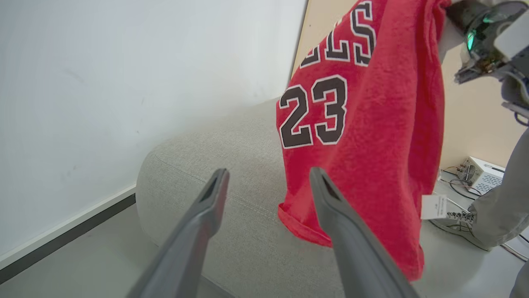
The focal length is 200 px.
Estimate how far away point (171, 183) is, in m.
0.39
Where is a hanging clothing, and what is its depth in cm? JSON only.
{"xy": [363, 145], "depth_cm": 17.1}
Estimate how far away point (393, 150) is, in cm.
16.3
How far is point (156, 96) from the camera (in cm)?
61.5
